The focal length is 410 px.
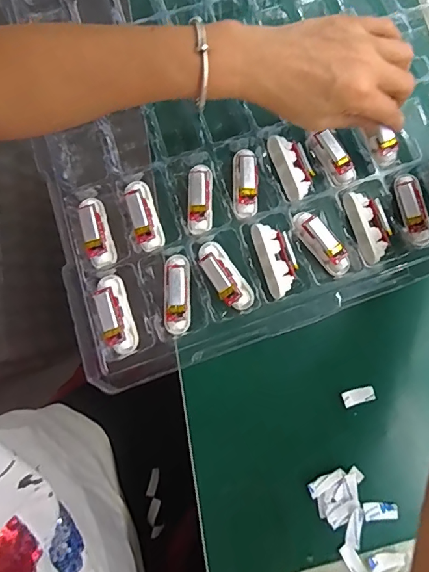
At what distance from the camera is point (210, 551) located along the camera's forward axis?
0.370 meters

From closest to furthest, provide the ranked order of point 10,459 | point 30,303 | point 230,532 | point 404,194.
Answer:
point 10,459 → point 404,194 → point 230,532 → point 30,303

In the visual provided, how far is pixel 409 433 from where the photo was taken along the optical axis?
0.362 metres

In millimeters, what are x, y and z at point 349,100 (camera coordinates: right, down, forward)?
(95, -130, 261)

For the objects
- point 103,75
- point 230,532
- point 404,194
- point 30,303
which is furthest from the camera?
point 30,303

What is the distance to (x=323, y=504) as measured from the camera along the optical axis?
35.9cm

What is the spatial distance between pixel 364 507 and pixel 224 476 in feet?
0.359

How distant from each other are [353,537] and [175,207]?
28.4cm

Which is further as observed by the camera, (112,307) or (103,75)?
(112,307)

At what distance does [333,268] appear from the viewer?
0.354 metres

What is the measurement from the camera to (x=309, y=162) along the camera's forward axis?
0.354 metres

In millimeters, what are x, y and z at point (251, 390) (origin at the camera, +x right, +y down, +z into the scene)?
(35, 85, 402)

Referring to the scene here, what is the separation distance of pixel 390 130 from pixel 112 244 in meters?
0.258

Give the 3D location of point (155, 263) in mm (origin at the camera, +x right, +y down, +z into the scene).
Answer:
(-51, -25, 371)

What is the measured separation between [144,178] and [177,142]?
52mm

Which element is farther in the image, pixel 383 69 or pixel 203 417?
pixel 203 417

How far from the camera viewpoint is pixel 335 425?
0.376m

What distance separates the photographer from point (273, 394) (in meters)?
0.397

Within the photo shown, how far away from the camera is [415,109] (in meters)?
0.359

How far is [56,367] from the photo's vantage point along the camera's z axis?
948mm

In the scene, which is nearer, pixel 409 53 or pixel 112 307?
pixel 409 53

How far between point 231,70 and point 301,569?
36.7 centimetres
